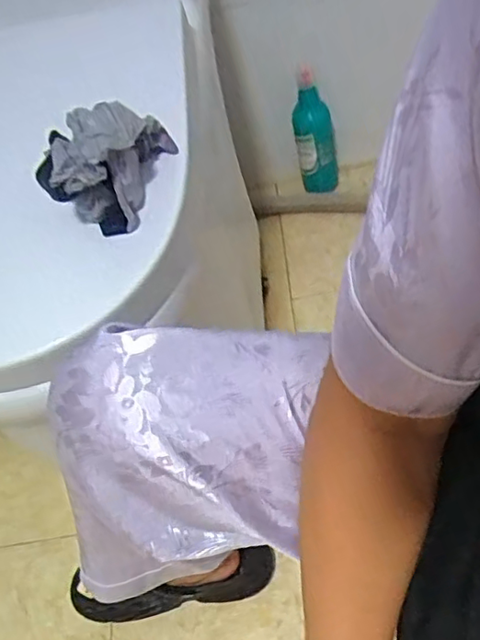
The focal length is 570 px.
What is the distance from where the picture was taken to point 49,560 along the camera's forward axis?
33.27 inches

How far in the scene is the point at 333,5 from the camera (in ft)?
3.61

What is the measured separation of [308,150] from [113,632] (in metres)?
0.90

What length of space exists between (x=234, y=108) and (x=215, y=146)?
0.19 m

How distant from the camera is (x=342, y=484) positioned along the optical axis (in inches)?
11.74

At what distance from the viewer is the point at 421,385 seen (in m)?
0.27

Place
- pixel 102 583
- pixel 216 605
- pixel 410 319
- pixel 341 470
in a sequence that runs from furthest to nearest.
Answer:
1. pixel 216 605
2. pixel 102 583
3. pixel 341 470
4. pixel 410 319

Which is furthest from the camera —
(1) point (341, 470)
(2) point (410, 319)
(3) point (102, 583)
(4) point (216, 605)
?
(4) point (216, 605)

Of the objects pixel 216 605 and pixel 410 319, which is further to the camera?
pixel 216 605

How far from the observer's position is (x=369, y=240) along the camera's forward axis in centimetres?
26.5

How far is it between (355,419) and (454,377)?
0.06 meters

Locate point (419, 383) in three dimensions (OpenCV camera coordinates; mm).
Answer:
(86, 31, 265)

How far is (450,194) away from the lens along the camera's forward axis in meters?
0.22

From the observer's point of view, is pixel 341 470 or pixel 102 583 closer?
pixel 341 470

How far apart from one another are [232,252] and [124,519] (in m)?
0.81

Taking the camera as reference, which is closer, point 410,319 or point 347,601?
point 410,319

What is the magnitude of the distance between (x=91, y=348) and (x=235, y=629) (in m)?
0.53

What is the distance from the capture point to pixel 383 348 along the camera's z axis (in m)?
0.27

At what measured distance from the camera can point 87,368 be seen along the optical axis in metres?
0.36

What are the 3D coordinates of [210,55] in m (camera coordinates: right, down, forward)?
(-0.024, -0.315, 0.887)

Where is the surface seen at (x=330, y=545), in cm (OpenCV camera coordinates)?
(5.1, 12.8, 30.0)

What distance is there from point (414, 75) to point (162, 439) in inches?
8.63

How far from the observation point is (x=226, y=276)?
1180 mm
